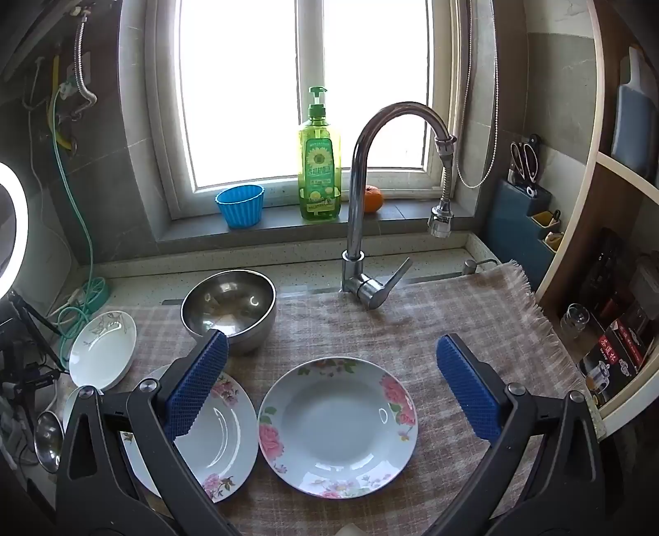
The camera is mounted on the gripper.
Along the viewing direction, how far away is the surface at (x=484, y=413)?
0.062 meters
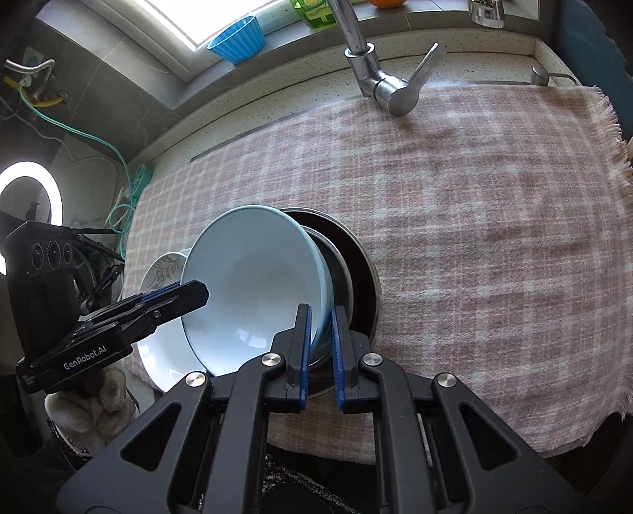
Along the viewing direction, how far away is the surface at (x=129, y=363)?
0.369 meters
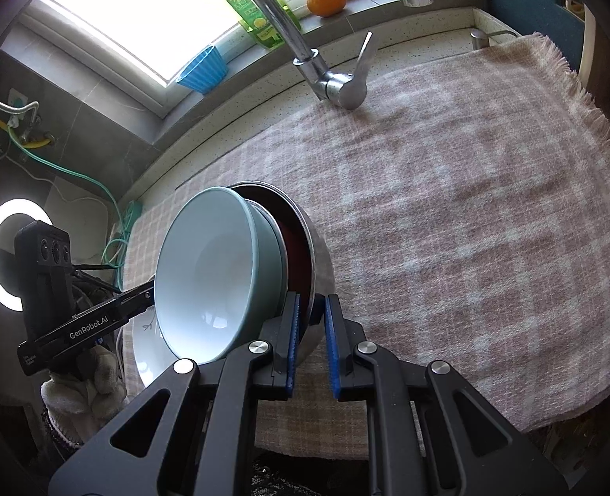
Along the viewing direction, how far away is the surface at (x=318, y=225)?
0.245 meters
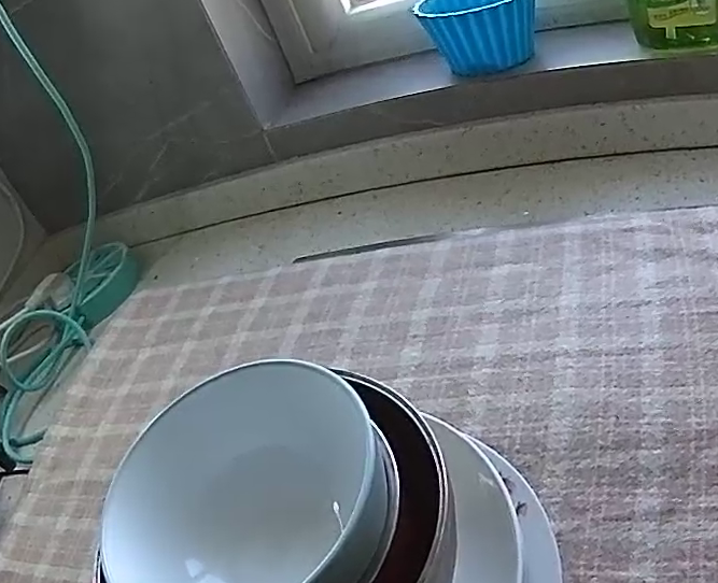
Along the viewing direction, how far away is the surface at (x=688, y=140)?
0.534 meters
